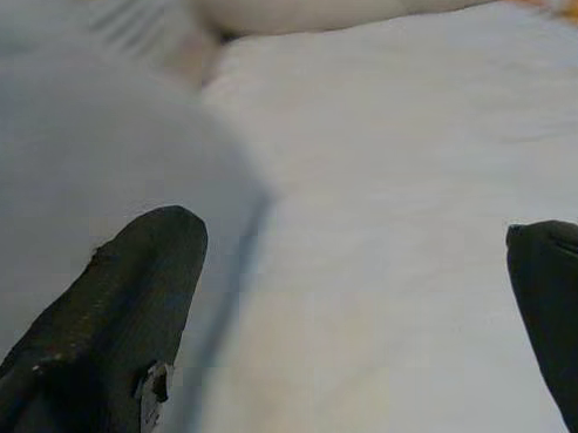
Query: Next: point (14, 115) or point (233, 315), which is closer to the camera?
Result: point (14, 115)
Query: Out of point (185, 224) and point (421, 191), which one is the farther away?
Result: point (421, 191)
Query: How far is point (14, 115) from point (185, 224)? Use centimetres. Leave out the unit.
Result: 20.9
Query: Who is nearer to the camera, point (437, 59) or point (323, 425)?
Result: point (323, 425)
Query: Let me know the depth of point (500, 44). Use centimetres. Leave out the unit.
Result: 82.6
